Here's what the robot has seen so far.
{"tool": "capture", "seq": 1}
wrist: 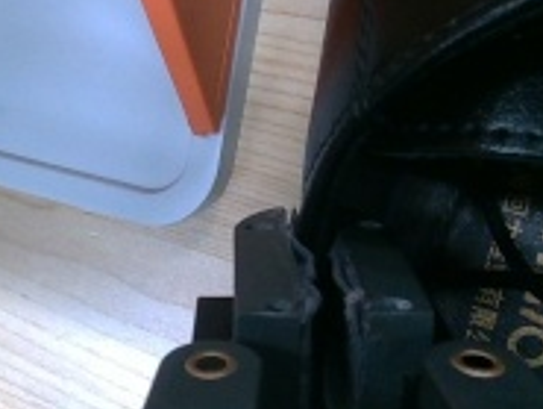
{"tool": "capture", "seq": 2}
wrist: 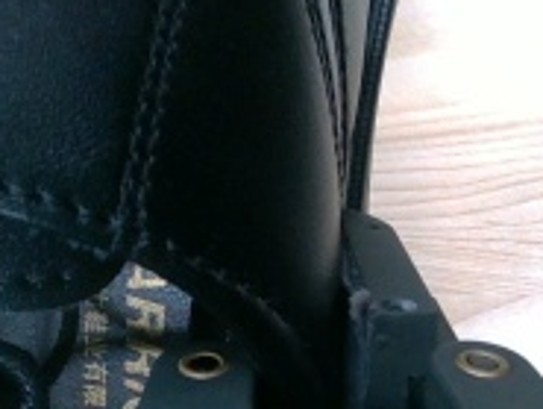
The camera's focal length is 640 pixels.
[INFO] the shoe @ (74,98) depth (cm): 6.3
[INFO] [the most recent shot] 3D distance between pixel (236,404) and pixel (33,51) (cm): 4.2
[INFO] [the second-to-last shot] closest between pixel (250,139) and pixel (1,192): pixel (250,139)
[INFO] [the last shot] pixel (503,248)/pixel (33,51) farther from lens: pixel (503,248)
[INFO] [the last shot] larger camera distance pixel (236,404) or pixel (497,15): pixel (497,15)
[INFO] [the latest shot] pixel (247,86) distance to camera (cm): 7.4
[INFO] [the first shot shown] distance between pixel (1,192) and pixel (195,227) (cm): 7.1
